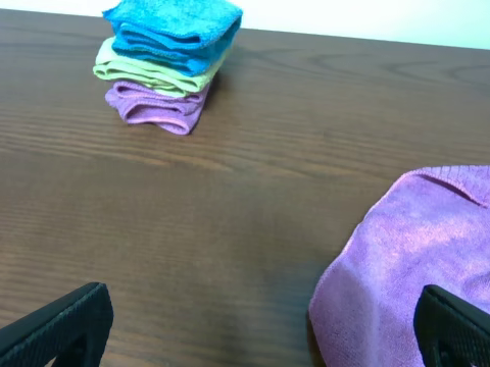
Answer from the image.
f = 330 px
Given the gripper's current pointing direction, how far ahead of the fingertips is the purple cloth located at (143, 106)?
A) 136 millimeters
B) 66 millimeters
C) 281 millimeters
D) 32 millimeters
C
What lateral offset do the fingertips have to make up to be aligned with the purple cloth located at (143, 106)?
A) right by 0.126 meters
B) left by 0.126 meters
B
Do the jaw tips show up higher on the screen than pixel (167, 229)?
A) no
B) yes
A
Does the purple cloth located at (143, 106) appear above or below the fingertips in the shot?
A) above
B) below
A
